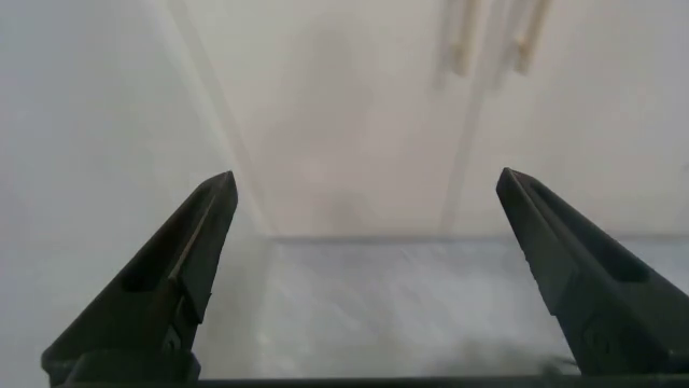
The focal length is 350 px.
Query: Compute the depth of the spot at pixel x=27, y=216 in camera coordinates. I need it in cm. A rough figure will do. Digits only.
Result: 40
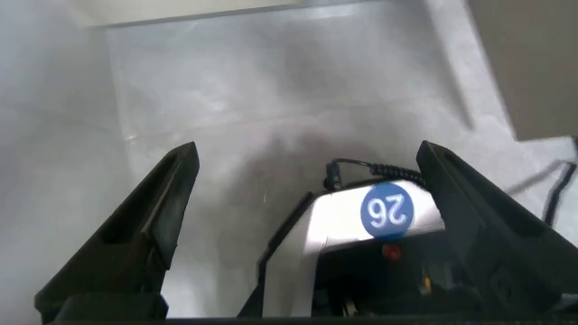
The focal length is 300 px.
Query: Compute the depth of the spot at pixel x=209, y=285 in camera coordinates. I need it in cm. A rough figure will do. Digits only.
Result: 70
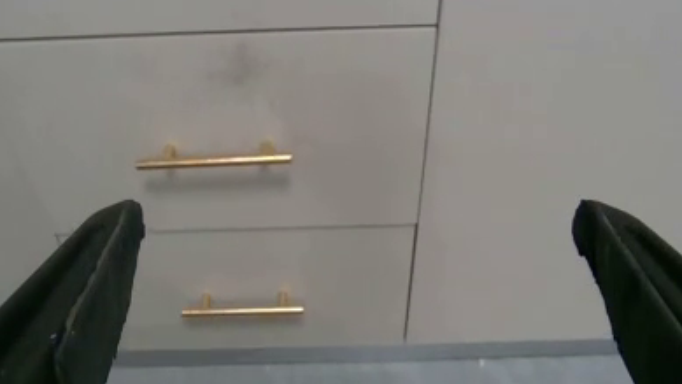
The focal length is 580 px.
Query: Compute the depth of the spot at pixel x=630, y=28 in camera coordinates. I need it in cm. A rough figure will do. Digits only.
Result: 54
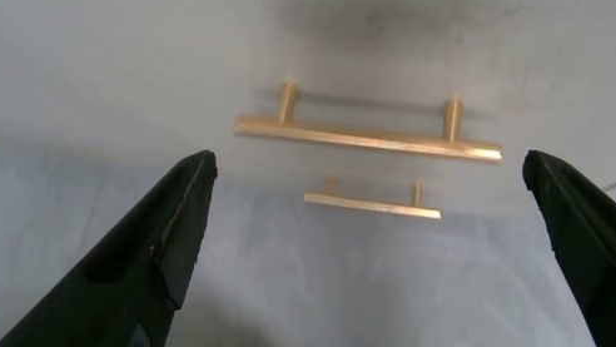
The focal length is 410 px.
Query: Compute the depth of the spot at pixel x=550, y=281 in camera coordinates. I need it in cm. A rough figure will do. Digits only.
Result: 58
